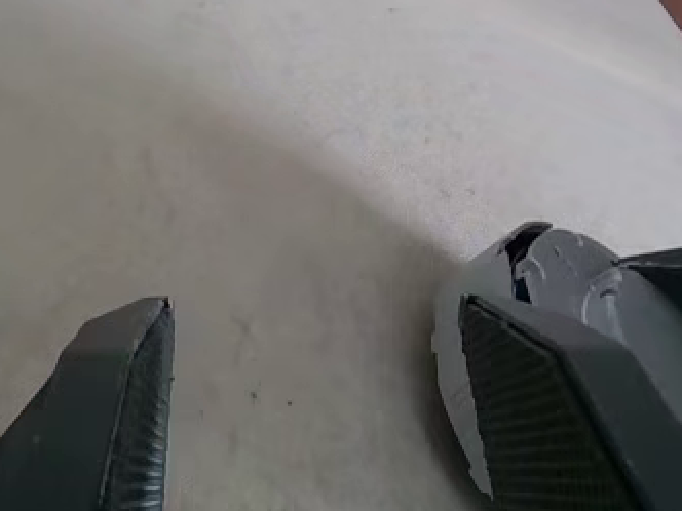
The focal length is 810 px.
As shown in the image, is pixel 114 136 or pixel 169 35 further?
pixel 169 35

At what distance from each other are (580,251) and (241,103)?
95 mm

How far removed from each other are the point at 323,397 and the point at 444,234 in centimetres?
9.0

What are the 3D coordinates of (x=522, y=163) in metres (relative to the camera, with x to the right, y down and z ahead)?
(0.067, -0.035, 0.315)

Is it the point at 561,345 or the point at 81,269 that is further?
the point at 81,269

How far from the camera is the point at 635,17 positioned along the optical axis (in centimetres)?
62.0

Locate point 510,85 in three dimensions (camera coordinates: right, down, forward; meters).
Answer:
(0.070, -0.072, 0.354)

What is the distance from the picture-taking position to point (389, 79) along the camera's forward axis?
11.15 inches

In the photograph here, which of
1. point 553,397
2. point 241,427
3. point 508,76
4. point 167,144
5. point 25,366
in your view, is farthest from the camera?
point 508,76

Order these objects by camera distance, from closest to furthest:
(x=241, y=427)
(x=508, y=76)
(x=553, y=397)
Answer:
(x=553, y=397) → (x=241, y=427) → (x=508, y=76)

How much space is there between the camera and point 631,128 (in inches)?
16.91

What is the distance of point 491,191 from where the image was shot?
285 millimetres

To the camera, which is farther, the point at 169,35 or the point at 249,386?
the point at 169,35

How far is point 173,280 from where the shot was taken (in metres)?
0.165

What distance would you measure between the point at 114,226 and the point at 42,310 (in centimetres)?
2.9

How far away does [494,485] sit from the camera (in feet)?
0.340

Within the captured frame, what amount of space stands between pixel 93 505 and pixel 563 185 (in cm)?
28.7

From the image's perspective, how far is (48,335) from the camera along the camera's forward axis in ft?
0.446

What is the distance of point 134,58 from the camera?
0.196 metres

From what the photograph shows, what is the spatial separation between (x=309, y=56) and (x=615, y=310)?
0.119 meters

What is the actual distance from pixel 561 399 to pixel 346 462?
100mm

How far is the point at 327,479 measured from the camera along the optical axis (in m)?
0.165

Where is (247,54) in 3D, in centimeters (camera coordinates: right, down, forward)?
(-2.7, -5.8, 23.2)
